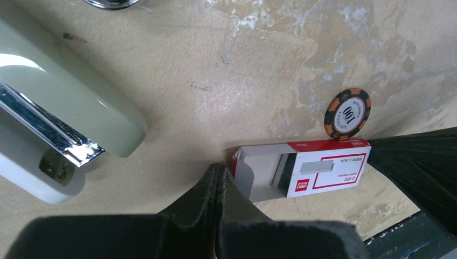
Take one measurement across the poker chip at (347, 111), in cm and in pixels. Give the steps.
Physical size ≈ 3.9 cm
Opposite edges: (334, 139), (359, 89)
Size in pixels = sqrt((359 - 334)^2 + (139 - 89)^2) = 56 px
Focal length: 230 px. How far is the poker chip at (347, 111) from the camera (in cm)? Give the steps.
Distance = focal length * physical size / size in pixels = 230 * 3.9 / 56 = 16.0 cm
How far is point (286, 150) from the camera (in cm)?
15.2
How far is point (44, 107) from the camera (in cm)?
8.1
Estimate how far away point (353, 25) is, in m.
0.14
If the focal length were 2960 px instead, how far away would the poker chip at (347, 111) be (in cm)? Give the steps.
Distance = focal length * physical size / size in pixels = 2960 * 3.9 / 56 = 206.1 cm
